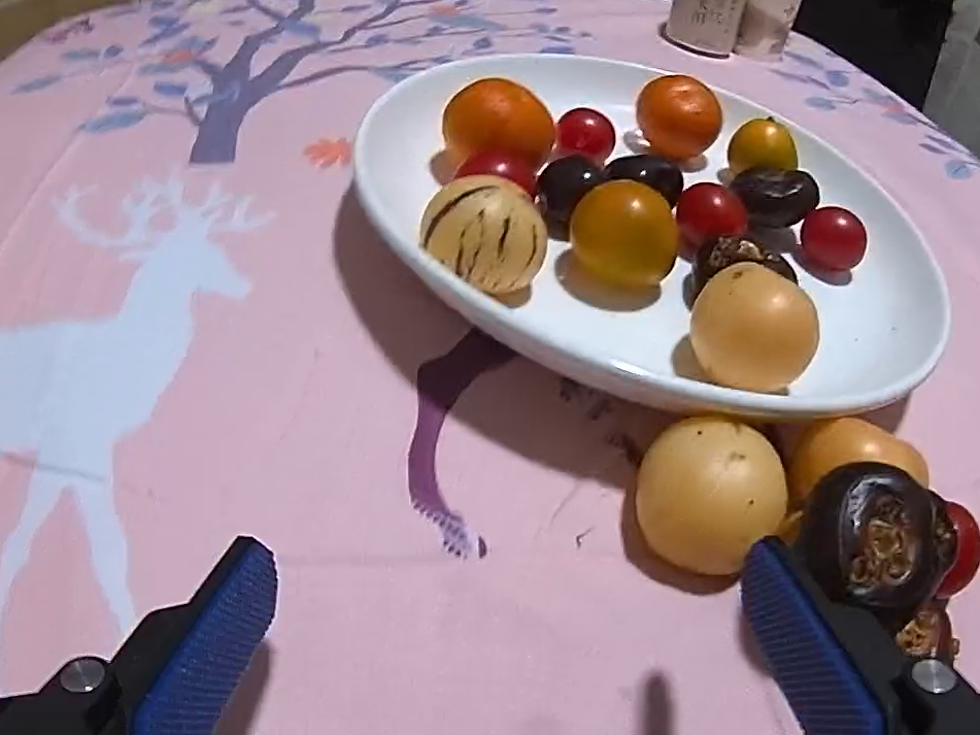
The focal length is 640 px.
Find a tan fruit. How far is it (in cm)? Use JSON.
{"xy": [753, 326], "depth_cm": 17.6}
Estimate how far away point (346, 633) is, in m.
0.138
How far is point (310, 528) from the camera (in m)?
0.156
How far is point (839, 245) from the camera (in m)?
0.248
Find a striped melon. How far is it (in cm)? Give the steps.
Location: (484, 233)
Edges: (428, 202), (543, 260)
Apparent size = √((543 − 428)² + (260 − 202)²) = 129 px
Actual size ≈ 4.1 cm
Depth = focal length × actual size ÷ apparent size = 640 × 4.1 ÷ 129 = 20.3 cm
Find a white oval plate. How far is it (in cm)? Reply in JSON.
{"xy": [877, 336], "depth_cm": 22.8}
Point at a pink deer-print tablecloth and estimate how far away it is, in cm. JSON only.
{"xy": [104, 315], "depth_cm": 19.2}
